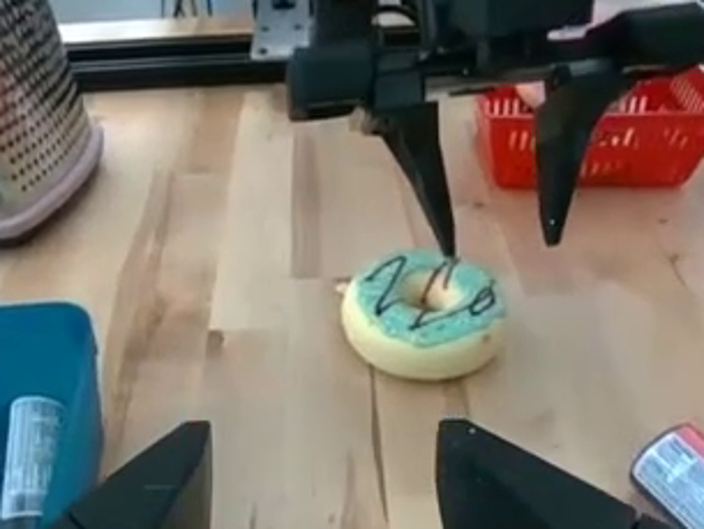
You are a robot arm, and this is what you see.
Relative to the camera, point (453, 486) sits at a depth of 3.9 inches.
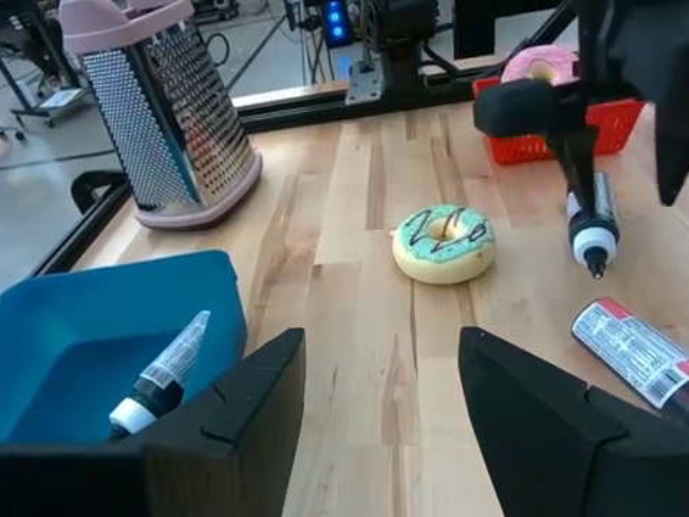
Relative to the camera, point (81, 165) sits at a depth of 125.2 inches.
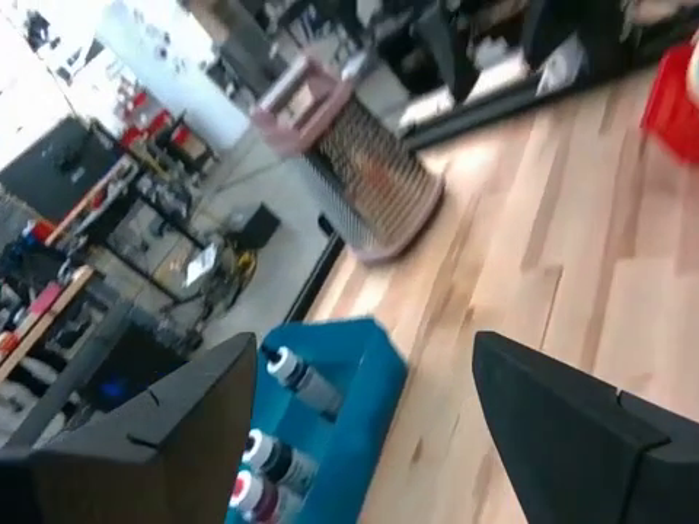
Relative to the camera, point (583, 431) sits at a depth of 2.8 inches.
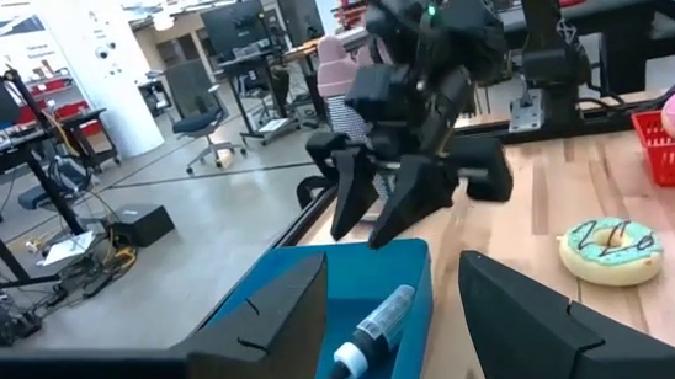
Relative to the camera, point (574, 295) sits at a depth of 13.5 inches.
